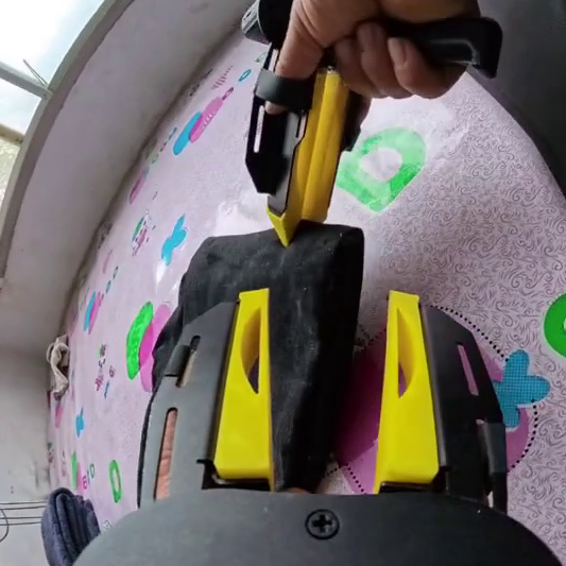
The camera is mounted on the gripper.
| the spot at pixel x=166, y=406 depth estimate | 3.0 in |
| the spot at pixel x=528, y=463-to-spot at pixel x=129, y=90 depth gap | 27.8 in |
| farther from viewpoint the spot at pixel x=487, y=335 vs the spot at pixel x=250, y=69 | the spot at pixel x=250, y=69 |
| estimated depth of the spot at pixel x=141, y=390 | 15.3 in |
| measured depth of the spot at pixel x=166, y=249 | 18.2 in |
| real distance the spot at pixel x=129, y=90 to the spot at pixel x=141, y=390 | 36.7 in |
